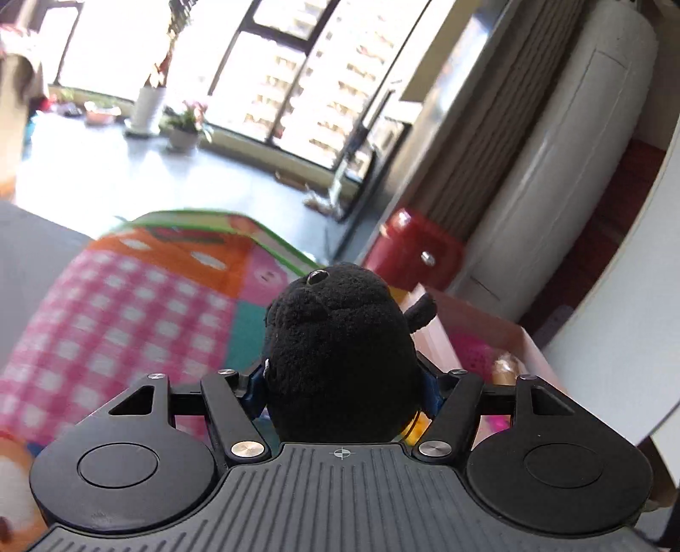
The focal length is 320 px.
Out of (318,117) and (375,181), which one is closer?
(375,181)

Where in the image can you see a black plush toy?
[336, 353]

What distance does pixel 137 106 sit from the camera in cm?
189.7

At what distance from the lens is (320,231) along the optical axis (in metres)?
2.072

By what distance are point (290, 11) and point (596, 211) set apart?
8.884 feet

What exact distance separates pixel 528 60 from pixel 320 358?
129.6 centimetres

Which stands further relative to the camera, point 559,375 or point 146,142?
point 146,142

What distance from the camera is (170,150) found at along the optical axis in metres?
2.091

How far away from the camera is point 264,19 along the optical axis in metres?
2.005

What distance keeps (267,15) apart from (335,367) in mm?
3041

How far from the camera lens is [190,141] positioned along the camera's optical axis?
84.73 inches

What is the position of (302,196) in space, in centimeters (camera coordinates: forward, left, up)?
(249.4, 30.2, 66.1)

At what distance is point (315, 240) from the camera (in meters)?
1.939

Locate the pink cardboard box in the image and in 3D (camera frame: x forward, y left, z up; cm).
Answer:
[476, 327], at (37.9, -17.5, -6.3)

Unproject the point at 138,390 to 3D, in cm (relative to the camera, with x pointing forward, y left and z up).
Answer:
(7.6, 5.9, -3.3)

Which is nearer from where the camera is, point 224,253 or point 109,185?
point 224,253

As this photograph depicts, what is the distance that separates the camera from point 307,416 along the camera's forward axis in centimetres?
10.1

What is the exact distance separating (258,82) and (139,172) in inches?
55.38

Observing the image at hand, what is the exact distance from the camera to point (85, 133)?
1701 mm
